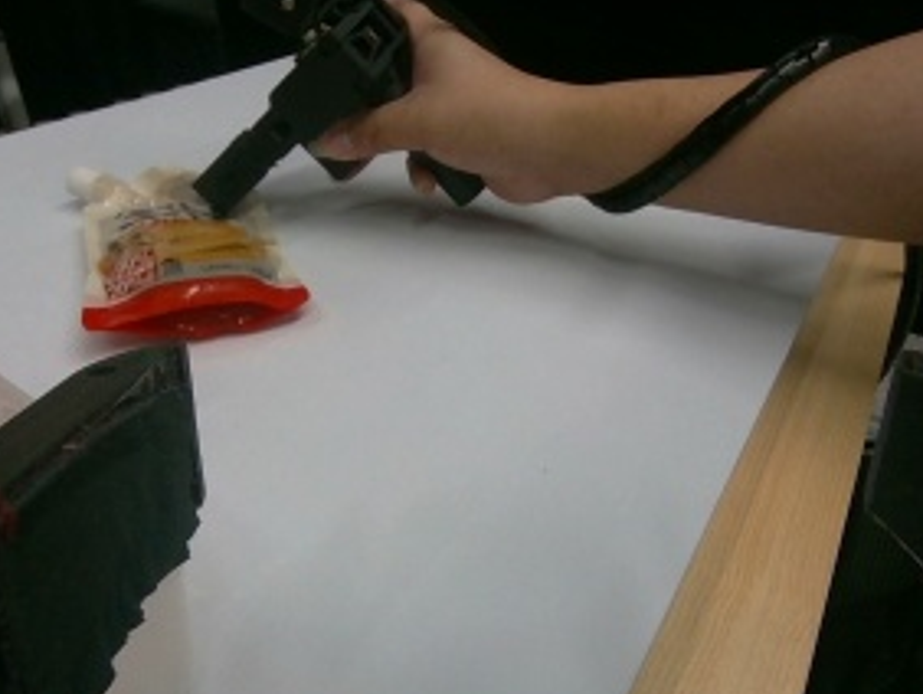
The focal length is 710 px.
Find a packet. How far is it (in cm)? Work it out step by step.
Location: (191, 276)
Edges: (86, 253), (279, 253)
Span in the image = 279 − 86 = 193 px
Real span ≈ 9.0 cm
Distance from the camera = focal length × real span ÷ span in the image = 710 × 9.0 ÷ 193 = 33.1 cm
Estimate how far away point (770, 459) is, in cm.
28.6
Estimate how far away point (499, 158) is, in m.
0.337
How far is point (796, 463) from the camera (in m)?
0.284
